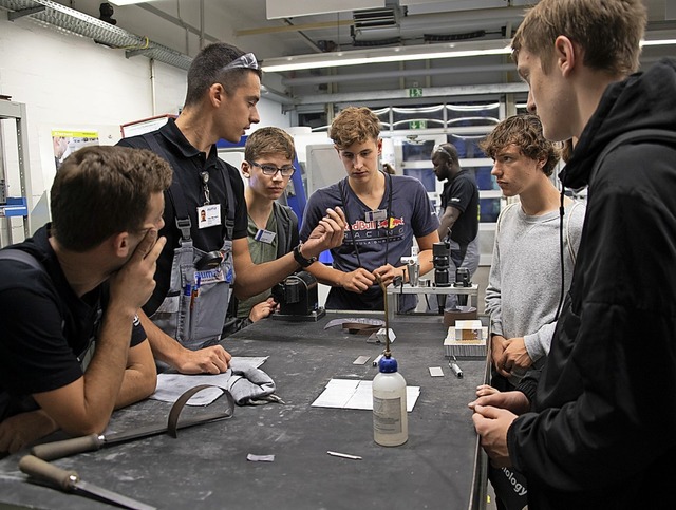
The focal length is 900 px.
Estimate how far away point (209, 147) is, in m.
2.524
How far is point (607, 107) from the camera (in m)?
1.582
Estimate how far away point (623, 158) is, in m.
1.515
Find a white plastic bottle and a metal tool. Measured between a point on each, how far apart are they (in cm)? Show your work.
White plastic bottle: pixel (389, 404), depth ≈ 176.5 cm
Metal tool: pixel (134, 433), depth ≈ 183.0 cm
Gap across the image ≈ 52.0 cm
Depth gap = 183.0 − 176.5 = 6.5 cm
Total distance = √(gap across the image² + depth gap²) = √(52.0² + 6.5²) = 52.4 cm
